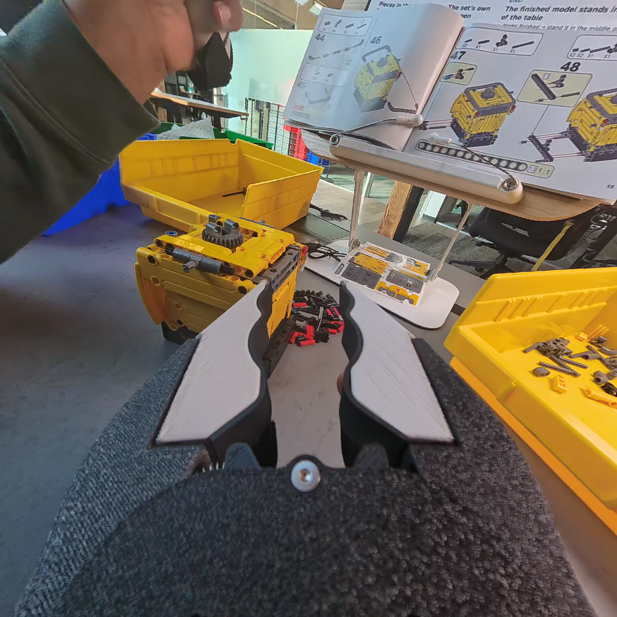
**I want to know how far the almost empty yellow bin @ (213,173) is from the camera. Measure in cm.**
53.8

**Pixel (92,365) is how far from the camera (cm)?**
20.3

**How far off is the grey table @ (73,334) from whoever took this picture (cm)?**
22.3

**So how far away from us is the stand @ (427,167) in this picture (cm)?**
26.3

**Does the camera see the half-built yellow block model @ (213,273) from a shorter distance than the sticker sheet @ (384,277)?**
yes

**From the camera's point of view, which is nearer: pixel (296,184) or pixel (154,193)?**
pixel (154,193)

**Could you estimate how far pixel (532,433) is from the camera (cm)?**
19.1

**How far away from the viewer does pixel (265,143) sit (cm)?**
71.2

